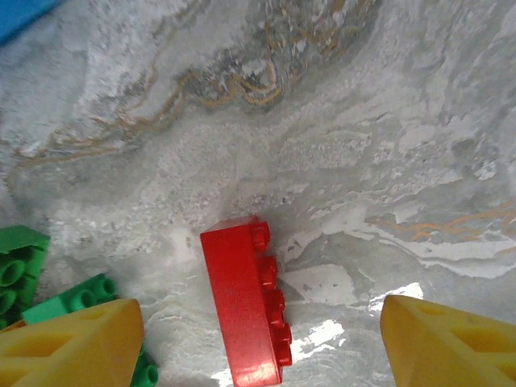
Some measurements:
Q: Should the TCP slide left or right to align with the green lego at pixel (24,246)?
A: Left.
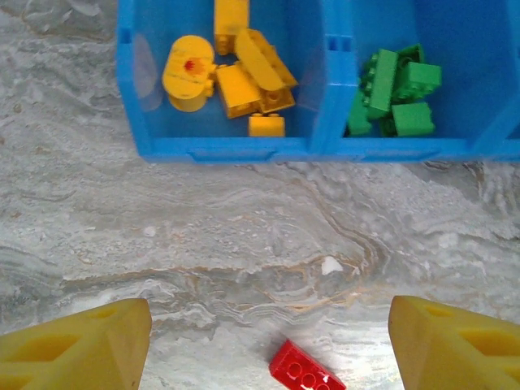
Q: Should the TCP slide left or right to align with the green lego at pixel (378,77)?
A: Right.
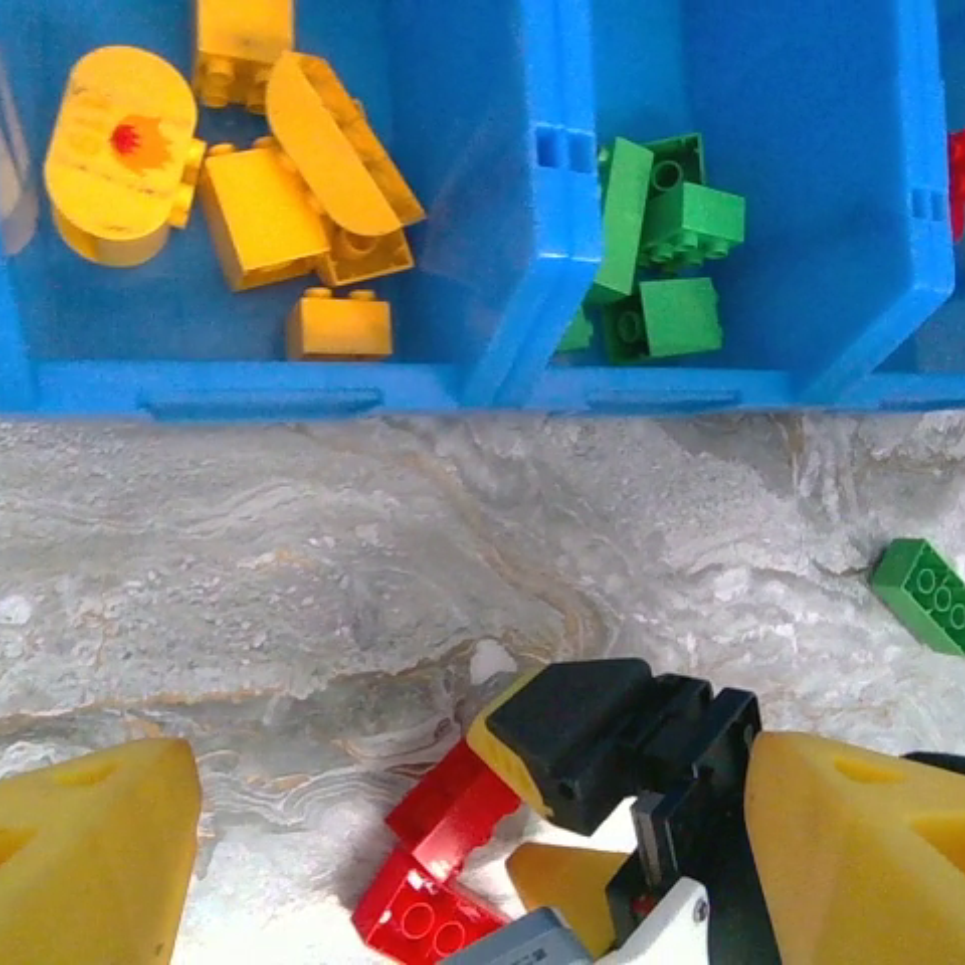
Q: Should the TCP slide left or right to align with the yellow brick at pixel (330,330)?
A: Left.
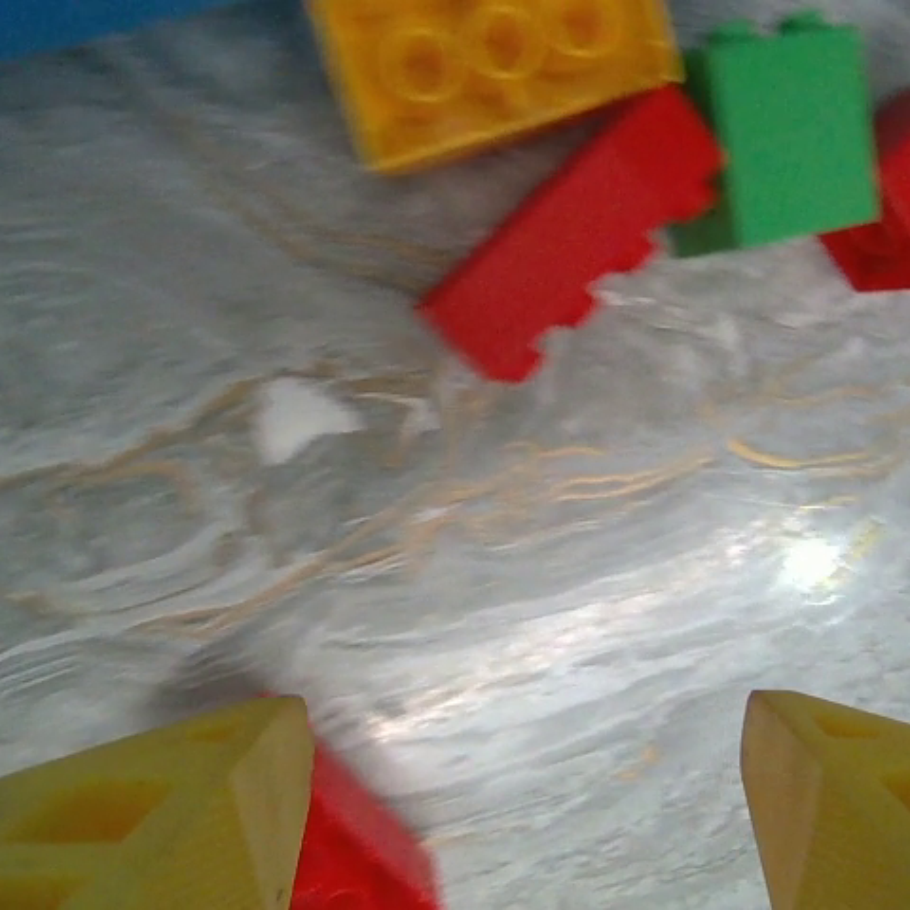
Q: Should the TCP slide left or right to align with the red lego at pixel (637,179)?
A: Right.
